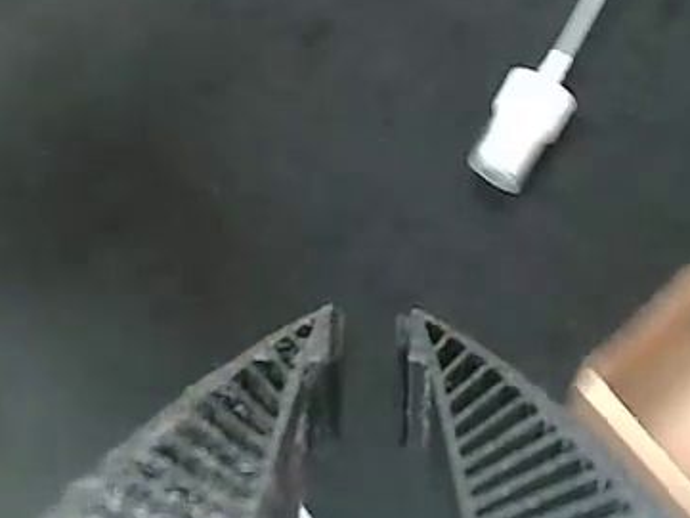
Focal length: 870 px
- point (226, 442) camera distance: 101 mm
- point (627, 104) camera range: 314 mm
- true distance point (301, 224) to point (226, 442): 223 mm
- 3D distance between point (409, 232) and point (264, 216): 55 mm
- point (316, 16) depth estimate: 344 mm
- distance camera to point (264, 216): 324 mm
